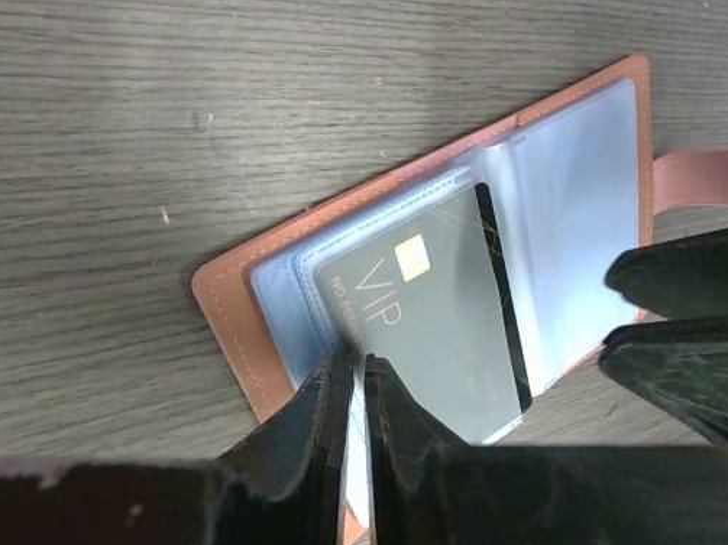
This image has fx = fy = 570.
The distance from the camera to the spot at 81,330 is 123 mm.
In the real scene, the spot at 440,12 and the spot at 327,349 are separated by 90 mm, point to point.
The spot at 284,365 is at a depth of 147 mm.
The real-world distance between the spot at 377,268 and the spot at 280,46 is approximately 58 mm.
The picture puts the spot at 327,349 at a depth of 149 mm.
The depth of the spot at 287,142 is 134 mm.
